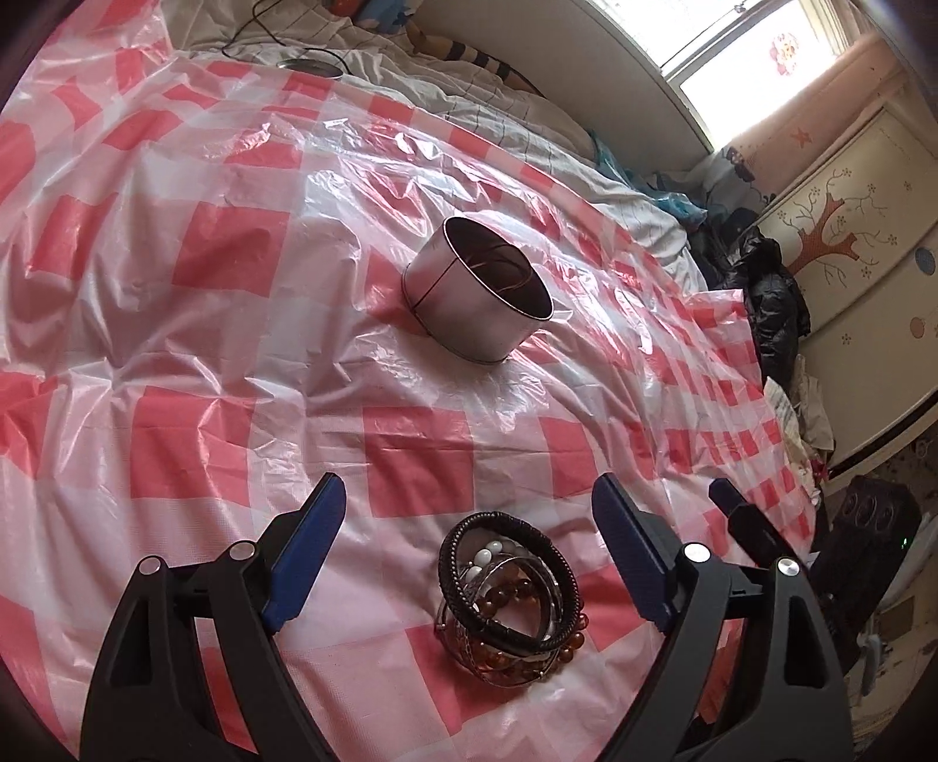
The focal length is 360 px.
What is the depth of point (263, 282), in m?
0.157
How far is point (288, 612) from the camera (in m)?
0.065
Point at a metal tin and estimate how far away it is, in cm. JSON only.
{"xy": [475, 293], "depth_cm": 20.5}
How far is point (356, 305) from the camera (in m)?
0.189
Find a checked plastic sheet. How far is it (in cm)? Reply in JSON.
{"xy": [176, 329], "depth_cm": 12.8}
